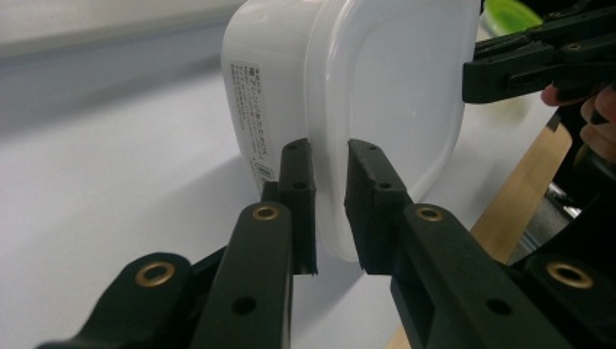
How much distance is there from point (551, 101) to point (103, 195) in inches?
10.60

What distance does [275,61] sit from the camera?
11.4 centimetres

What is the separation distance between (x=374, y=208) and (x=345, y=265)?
0.363 feet

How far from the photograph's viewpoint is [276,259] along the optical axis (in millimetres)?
60

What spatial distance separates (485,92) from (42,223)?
8.83 inches

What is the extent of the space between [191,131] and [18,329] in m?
0.117

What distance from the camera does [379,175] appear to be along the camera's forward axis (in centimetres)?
8.7

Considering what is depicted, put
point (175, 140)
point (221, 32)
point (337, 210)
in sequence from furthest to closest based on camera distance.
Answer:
point (221, 32)
point (175, 140)
point (337, 210)

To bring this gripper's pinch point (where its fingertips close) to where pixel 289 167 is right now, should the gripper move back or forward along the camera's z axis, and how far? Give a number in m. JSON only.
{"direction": "back", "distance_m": 0.020}

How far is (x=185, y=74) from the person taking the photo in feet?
0.680

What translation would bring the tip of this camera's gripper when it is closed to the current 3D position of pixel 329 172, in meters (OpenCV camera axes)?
(-0.003, -0.007, -0.001)

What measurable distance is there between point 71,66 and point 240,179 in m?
0.117

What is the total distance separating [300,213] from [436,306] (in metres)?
0.039

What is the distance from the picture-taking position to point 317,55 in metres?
0.099

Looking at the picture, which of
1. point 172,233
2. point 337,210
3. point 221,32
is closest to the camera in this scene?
point 337,210

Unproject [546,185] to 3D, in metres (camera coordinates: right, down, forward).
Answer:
(0.240, 0.012, 0.311)

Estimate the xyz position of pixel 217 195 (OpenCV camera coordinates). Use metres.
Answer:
(-0.050, 0.012, 0.175)

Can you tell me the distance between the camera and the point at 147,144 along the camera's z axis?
0.573ft

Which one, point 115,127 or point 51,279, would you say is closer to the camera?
point 51,279

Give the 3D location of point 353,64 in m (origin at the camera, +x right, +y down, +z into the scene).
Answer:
(0.016, -0.037, 0.105)

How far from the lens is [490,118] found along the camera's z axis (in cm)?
32.5

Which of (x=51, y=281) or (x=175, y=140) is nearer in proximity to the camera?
(x=51, y=281)

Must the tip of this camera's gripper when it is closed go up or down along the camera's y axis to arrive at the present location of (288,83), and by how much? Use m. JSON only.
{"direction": "up", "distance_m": 0.039}

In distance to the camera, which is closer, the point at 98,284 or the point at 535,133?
the point at 98,284

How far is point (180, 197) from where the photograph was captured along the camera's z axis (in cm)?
16.7

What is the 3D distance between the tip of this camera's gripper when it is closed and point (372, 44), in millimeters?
58

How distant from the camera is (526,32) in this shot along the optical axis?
0.567ft
